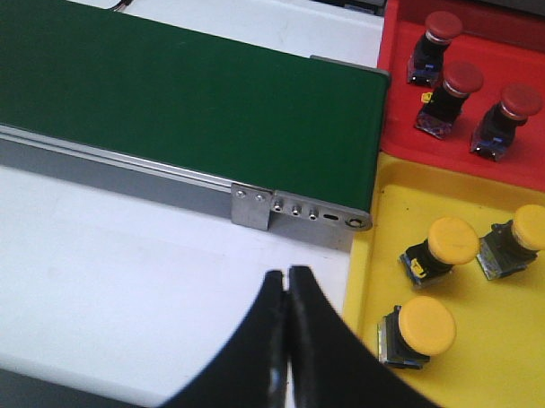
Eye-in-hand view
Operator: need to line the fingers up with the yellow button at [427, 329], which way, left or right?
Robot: right
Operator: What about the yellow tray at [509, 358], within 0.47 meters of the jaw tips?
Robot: Yes.
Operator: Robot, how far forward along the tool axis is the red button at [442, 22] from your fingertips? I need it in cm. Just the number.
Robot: 38.2
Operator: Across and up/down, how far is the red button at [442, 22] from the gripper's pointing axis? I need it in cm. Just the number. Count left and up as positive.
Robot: -15.4, 6.4
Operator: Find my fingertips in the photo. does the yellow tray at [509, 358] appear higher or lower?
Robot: Lower.
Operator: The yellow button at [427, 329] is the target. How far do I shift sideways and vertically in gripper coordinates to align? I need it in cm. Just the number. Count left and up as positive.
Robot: -8.9, -12.1
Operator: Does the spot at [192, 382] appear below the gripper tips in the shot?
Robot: Yes.
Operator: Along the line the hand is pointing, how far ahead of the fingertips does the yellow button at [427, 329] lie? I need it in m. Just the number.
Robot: 0.141
